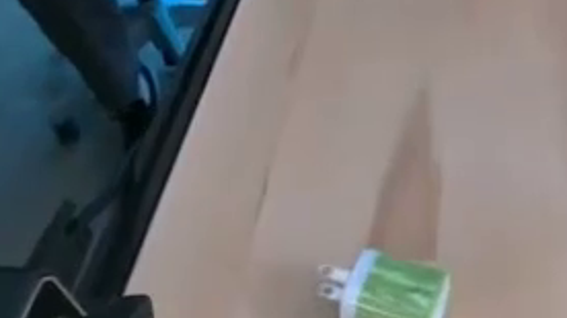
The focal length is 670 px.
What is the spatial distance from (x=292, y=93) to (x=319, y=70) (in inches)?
0.88

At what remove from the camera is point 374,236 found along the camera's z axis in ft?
0.955

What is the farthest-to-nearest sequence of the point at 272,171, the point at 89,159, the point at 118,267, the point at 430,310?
the point at 89,159 > the point at 272,171 > the point at 118,267 > the point at 430,310

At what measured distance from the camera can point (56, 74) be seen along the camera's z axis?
1833mm

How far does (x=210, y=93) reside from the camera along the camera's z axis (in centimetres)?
37.7

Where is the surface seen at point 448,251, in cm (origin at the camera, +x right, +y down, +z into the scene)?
(7.1, 4.0, 28.0)

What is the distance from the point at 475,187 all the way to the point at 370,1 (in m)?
0.163

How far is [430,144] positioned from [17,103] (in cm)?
164.1

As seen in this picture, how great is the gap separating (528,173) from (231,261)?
0.142 m

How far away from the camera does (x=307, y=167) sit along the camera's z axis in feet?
1.073

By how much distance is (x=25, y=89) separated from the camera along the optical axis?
1.811 meters

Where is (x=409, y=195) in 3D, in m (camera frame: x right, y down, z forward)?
(0.059, 0.017, 0.305)

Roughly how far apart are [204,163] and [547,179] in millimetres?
166

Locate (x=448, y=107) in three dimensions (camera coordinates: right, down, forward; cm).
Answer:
(8.6, -2.6, 34.1)

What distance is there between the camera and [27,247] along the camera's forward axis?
1.422 m

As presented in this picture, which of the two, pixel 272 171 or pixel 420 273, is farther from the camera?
pixel 272 171

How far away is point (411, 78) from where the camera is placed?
360mm

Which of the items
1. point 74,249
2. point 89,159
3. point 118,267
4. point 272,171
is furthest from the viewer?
point 89,159

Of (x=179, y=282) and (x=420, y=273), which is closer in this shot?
(x=420, y=273)

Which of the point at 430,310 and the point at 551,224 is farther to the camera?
the point at 551,224

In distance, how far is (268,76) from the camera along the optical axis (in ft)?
1.246

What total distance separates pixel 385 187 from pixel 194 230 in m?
0.091

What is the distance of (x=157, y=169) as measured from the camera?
341mm
